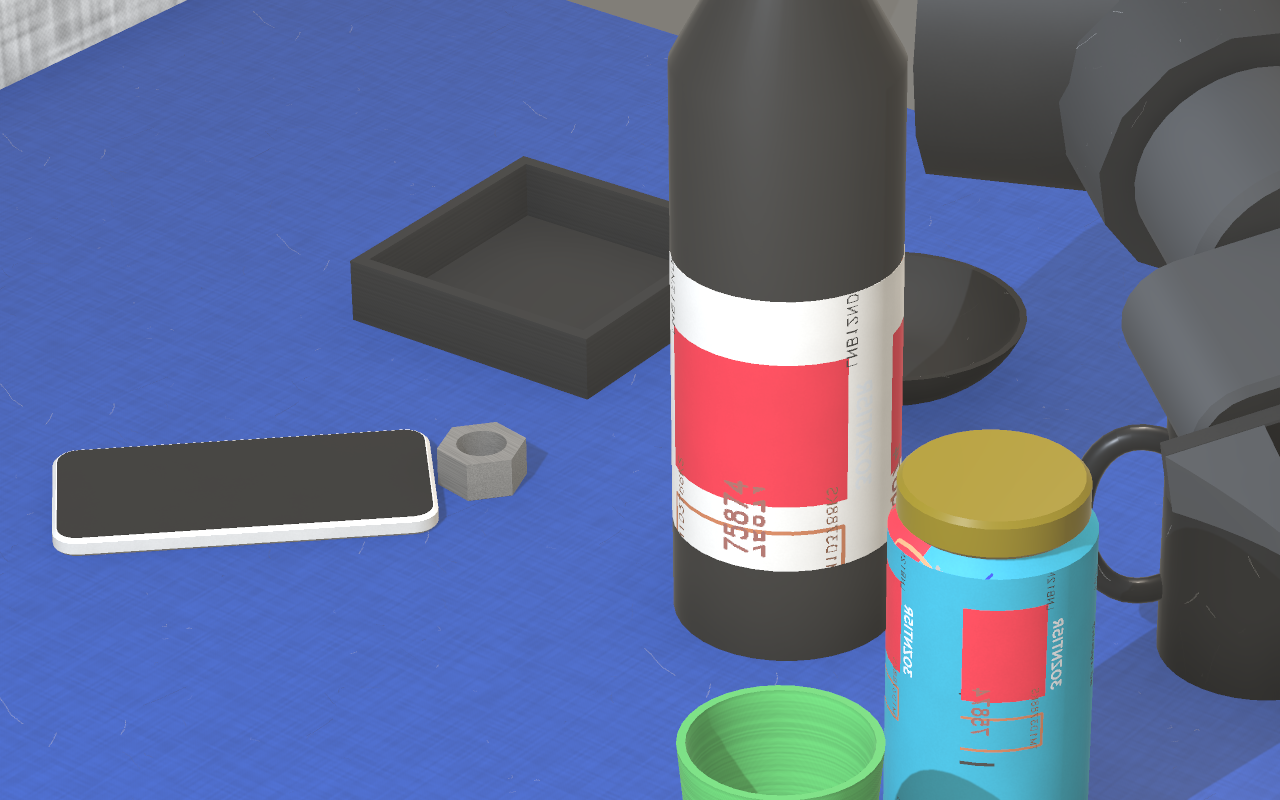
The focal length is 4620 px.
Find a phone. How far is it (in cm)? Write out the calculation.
Location: (243, 492)
Opposite edges: (52, 504), (434, 480)
Apparent size = sqrt((434 - 52)^2 + (504 - 480)^2) = 383 px
Real size: about 15.4 cm
Depth = focal length * real size / apparent size = 4620 * 15.4 / 383 = 185.8 cm
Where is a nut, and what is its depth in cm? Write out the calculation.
Location: (482, 461)
Opposite edges: (437, 464), (526, 458)
Apparent size = sqrt((526 - 437)^2 + (464 - 458)^2) = 89 px
Real size: about 3.7 cm
Depth = focal length * real size / apparent size = 4620 * 3.7 / 89 = 192.1 cm
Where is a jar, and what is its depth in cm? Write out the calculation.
Location: (990, 621)
Opposite edges: (886, 613), (1095, 616)
Apparent size = sqrt((1095 - 886)^2 + (616 - 613)^2) = 209 px
Real size: about 7.2 cm
Depth = focal length * real size / apparent size = 4620 * 7.2 / 209 = 159.2 cm
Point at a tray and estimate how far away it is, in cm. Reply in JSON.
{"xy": [529, 277], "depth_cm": 203.6}
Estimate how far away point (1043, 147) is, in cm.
127.6
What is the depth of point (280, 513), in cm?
184.9
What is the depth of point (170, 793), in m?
1.690
